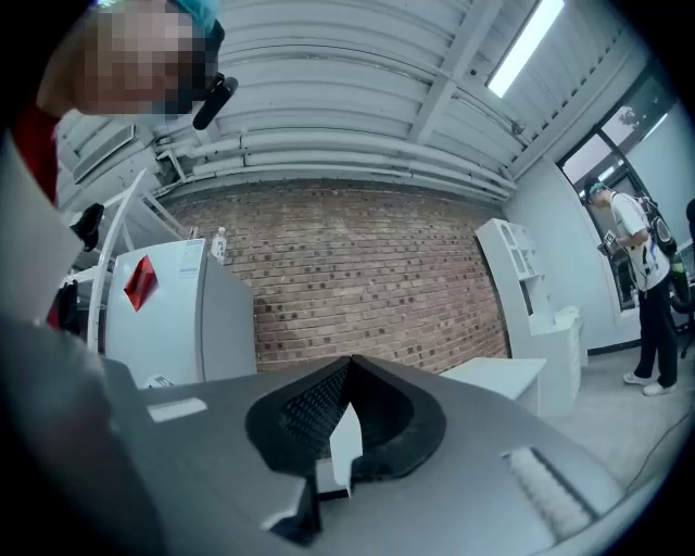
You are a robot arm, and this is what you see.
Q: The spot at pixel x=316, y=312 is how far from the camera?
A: approximately 100.0cm
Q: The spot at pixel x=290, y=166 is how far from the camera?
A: approximately 115.1cm
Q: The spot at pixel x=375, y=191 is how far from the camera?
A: approximately 145.2cm
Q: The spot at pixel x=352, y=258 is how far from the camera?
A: approximately 116.6cm
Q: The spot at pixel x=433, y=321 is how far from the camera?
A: approximately 111.4cm
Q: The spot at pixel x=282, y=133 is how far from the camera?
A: approximately 91.2cm
